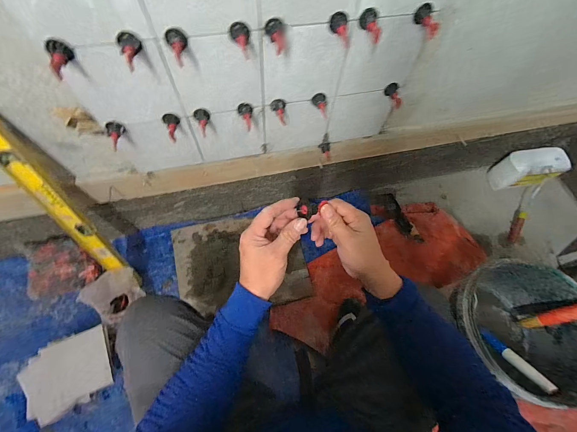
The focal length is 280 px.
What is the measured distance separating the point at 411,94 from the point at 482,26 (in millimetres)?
164

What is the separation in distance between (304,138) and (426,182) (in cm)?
67.8

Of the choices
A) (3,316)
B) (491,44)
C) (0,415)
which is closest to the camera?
(491,44)

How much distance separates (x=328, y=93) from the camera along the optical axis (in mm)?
559

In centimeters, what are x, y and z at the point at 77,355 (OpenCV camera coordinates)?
(-56.4, 37.5, 73.7)

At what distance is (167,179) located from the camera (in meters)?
0.69

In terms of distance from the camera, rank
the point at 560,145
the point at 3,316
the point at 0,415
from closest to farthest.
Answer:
the point at 0,415
the point at 3,316
the point at 560,145

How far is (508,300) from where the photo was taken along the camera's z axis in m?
0.82

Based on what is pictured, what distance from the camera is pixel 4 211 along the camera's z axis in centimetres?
70.0

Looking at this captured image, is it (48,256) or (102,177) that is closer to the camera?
(102,177)

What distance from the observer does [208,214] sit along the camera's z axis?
3.068 ft

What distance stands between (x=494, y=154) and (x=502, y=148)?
0.03 m

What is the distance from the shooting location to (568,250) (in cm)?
105.8

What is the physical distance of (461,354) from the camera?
422 mm

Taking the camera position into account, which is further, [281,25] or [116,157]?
[116,157]

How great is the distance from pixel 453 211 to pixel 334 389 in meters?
1.05

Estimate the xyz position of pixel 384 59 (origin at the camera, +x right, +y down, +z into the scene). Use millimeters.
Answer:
(180, -293, 517)

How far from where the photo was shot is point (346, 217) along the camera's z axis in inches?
16.18

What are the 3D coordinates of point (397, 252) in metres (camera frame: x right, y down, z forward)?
(0.396, 0.131, 0.998)

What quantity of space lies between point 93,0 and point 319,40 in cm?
31.3

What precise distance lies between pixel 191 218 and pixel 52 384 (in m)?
0.56

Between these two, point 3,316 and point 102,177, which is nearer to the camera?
point 102,177

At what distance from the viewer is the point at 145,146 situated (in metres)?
0.58
